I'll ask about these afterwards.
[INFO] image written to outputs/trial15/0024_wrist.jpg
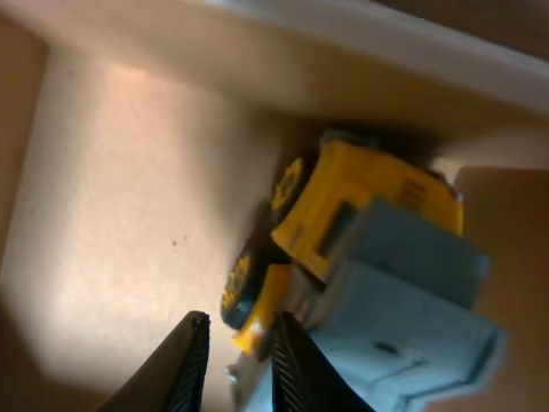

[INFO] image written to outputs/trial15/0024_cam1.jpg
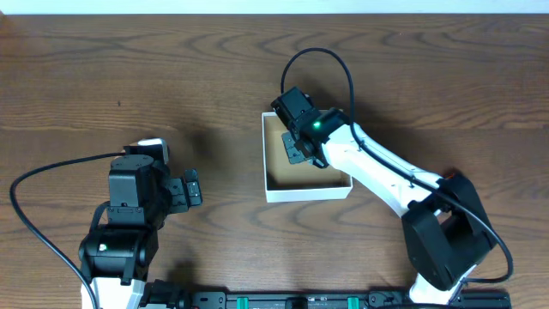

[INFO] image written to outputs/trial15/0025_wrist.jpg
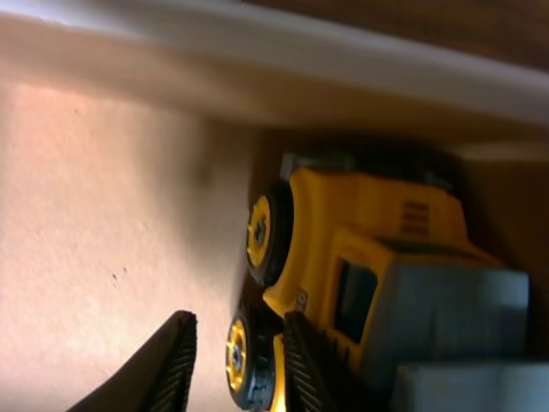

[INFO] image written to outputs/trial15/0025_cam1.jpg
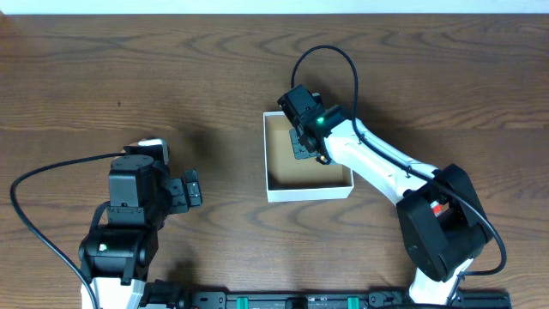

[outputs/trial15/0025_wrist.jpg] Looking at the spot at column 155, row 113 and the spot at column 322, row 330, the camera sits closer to the spot at column 322, row 330.
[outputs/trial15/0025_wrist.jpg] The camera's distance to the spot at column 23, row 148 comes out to 12.5 centimeters.
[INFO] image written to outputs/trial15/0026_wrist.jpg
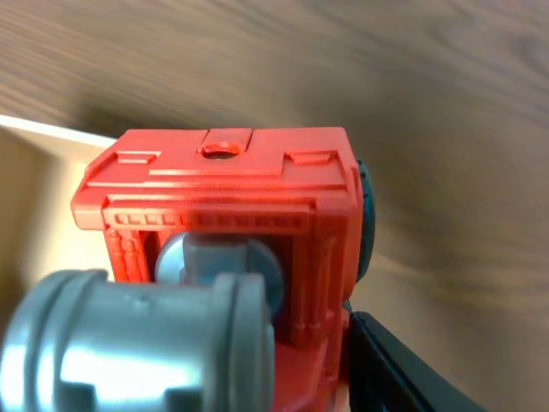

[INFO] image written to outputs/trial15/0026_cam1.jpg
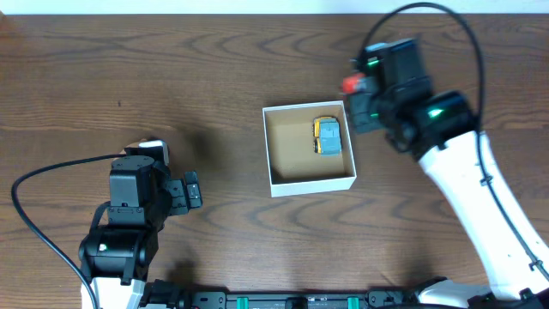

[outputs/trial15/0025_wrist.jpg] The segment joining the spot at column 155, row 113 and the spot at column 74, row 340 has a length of 9.3 centimeters.
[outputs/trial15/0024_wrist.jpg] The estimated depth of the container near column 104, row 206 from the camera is 14.8 centimeters.
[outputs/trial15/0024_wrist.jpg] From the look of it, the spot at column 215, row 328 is 16.2 centimeters from the camera.
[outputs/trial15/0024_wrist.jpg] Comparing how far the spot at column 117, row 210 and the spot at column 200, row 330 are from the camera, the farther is the spot at column 117, row 210.
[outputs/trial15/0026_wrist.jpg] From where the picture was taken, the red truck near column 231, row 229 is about 6.8 centimeters away.
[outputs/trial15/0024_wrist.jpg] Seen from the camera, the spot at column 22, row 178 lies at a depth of 14.2 centimeters.
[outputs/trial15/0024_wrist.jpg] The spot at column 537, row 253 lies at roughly 12.6 centimeters from the camera.
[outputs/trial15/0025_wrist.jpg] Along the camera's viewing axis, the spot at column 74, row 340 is 13.8 centimeters out.
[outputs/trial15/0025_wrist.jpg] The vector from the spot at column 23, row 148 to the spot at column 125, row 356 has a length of 8.9 centimeters.
